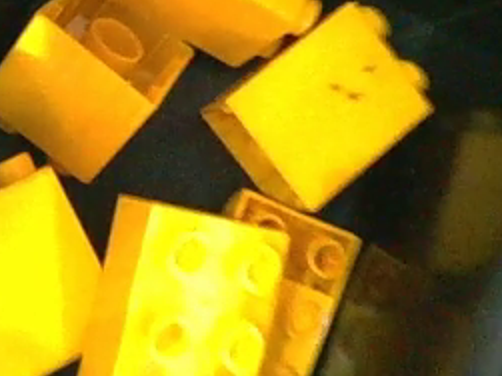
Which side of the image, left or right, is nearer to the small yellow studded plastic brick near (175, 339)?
left

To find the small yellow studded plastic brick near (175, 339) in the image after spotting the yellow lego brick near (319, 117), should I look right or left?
left

